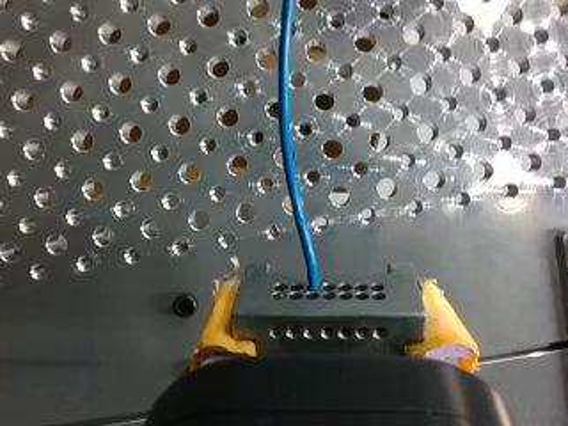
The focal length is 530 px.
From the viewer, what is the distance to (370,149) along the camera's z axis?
0.721 ft

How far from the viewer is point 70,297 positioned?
232mm

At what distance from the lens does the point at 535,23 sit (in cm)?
21.2

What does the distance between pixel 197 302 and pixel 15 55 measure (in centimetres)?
12.4

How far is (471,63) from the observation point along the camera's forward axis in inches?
8.45

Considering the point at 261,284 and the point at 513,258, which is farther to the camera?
the point at 513,258

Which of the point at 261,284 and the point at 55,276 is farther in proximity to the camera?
the point at 55,276

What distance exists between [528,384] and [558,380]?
13 millimetres

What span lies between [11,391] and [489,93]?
0.778ft

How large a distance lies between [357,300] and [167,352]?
140mm

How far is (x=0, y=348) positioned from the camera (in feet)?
0.77

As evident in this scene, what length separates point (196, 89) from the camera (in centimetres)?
22.2

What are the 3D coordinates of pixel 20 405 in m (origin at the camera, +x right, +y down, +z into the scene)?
(-0.113, 0.083, 0.236)

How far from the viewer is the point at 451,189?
0.22m

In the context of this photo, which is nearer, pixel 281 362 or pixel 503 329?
pixel 281 362

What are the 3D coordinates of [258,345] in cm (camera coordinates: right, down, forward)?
(-0.5, 2.8, 11.4)

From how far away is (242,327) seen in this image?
4.46 inches
